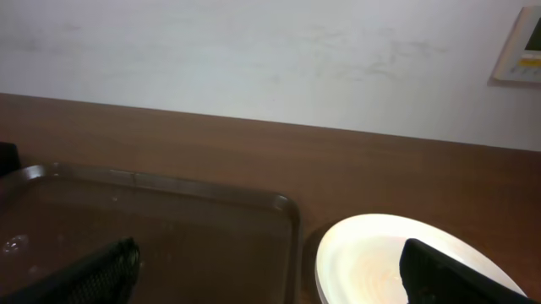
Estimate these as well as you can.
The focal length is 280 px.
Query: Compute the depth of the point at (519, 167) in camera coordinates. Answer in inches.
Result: 20.1 in.
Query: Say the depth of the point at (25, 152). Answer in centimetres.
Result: 46.2 cm.
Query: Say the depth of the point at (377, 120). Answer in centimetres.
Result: 60.2 cm.
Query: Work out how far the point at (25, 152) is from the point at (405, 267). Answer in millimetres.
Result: 591 mm.
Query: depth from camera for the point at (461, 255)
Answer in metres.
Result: 0.298 m.
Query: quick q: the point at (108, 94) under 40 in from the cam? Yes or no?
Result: Yes.
